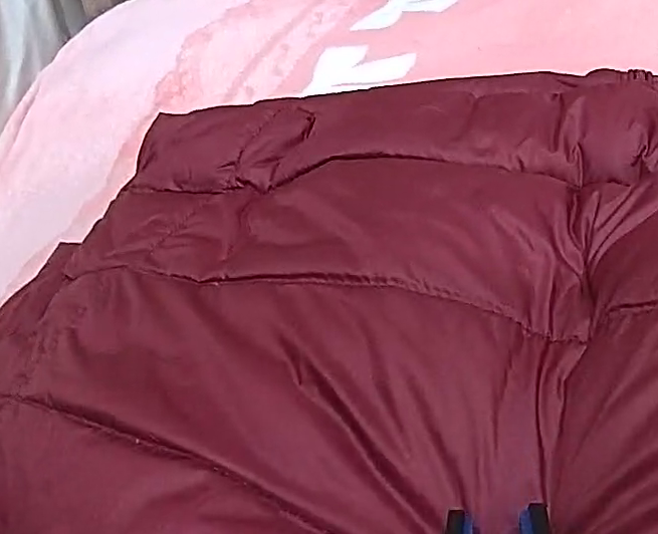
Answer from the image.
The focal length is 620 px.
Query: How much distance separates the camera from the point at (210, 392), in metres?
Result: 0.161 m
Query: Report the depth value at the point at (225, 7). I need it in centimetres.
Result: 58.8 cm
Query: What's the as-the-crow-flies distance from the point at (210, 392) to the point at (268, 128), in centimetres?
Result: 15.5 cm
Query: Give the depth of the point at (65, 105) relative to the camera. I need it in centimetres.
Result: 57.5 cm
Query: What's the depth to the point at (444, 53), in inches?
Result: 17.4 in
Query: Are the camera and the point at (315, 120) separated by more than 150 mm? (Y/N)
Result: Y
